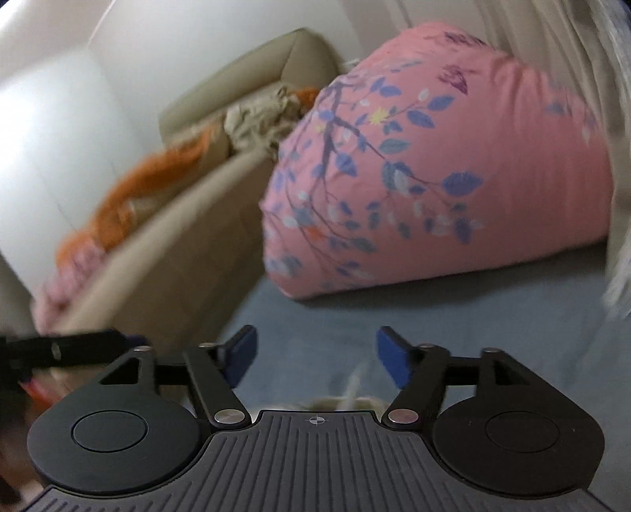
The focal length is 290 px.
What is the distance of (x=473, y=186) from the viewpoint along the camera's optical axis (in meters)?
0.322

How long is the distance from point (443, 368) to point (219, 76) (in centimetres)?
244.6

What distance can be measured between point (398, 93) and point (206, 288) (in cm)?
80.9

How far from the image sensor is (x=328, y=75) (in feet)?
5.241

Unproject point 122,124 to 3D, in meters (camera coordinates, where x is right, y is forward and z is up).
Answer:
(-2.340, 2.691, 1.669)

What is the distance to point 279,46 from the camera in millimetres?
1546

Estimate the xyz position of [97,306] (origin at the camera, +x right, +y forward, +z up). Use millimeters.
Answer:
(-622, 661, -125)

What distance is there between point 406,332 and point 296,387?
192mm

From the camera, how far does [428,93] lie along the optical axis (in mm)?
338

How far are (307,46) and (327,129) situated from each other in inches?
61.43

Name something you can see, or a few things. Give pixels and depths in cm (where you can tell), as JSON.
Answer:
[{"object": "beige sofa", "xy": [245, 97]}, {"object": "cream shoe", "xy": [344, 404], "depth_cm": 35.9}, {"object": "sheet", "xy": [434, 323], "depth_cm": 42.0}, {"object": "big pink pillow", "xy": [453, 157], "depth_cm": 32.5}, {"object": "pale strand", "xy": [352, 383]}]

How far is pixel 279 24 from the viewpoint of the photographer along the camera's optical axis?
1504mm

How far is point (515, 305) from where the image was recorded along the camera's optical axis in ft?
1.170

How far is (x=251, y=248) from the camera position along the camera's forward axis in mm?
1103

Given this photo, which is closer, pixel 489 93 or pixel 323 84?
pixel 489 93

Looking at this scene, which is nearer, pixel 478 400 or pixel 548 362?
pixel 478 400

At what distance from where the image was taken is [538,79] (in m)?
0.278

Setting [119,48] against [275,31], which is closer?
[275,31]
